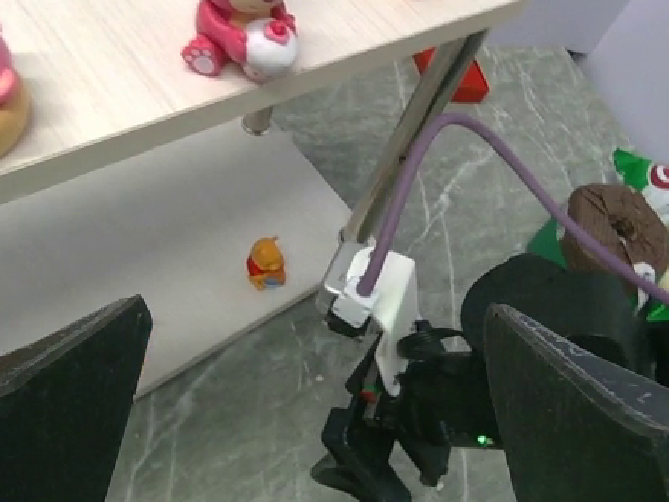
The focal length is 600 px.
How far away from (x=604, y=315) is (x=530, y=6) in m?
0.766

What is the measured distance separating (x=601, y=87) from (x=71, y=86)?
3.179ft

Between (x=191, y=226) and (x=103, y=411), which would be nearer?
(x=103, y=411)

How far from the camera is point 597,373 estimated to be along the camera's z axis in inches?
3.84

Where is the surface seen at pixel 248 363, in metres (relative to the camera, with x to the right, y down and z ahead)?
(-0.078, 0.102, 0.543)

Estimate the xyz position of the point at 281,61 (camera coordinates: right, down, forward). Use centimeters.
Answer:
(-2.0, -7.1, 22.3)

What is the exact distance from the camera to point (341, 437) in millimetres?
324

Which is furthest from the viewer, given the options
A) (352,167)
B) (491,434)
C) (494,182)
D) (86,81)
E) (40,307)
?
(494,182)

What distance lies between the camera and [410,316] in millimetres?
347

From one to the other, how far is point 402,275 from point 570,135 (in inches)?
25.10

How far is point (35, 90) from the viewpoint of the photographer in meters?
0.207

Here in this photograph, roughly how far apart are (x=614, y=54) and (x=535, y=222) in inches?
16.06

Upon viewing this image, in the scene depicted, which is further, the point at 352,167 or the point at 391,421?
the point at 352,167

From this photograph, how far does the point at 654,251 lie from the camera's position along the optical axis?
1.978 ft

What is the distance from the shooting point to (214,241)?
526mm

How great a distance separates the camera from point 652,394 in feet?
0.290

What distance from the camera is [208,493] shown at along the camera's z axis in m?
0.477

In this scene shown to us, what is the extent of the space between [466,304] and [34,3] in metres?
0.223

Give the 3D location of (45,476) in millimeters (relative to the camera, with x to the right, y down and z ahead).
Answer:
(-48, 38, 99)

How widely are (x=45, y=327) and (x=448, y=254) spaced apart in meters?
0.417

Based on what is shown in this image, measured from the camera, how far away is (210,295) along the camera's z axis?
1.631ft

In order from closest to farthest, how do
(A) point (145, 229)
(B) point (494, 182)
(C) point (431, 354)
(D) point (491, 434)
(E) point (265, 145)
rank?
(D) point (491, 434)
(C) point (431, 354)
(A) point (145, 229)
(E) point (265, 145)
(B) point (494, 182)

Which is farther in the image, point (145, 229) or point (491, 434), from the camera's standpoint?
point (145, 229)
